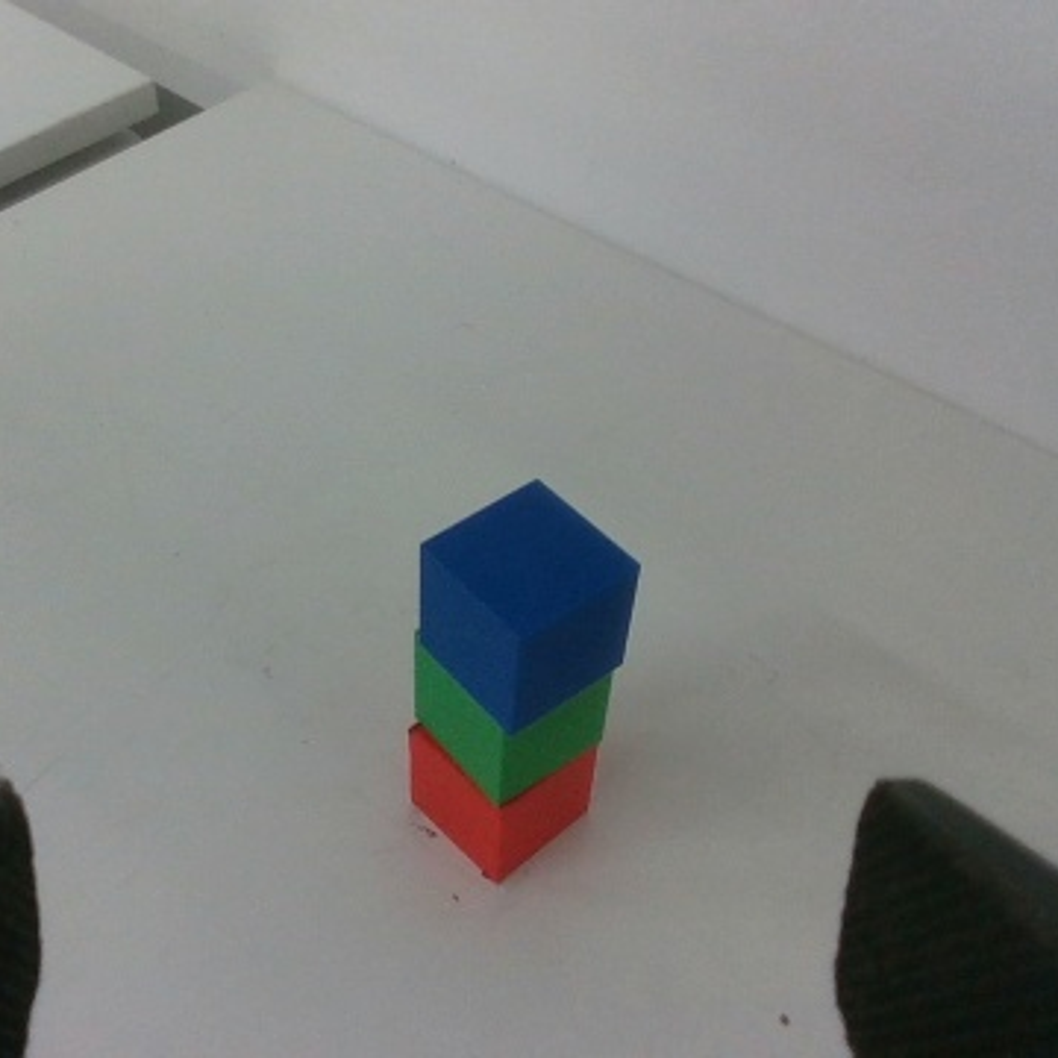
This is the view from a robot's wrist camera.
Ignore everything else; how wide is the blue cube at pixel (527, 577) (inches)? Digits only. Answer: 2.8
I want to know how far the blue cube at pixel (527, 577) is from the camera. Answer in inches. Digits only. Answer: 16.4
Estimate depth: the green cube at pixel (501, 759). Answer in inches. Digits only. Answer: 17.5
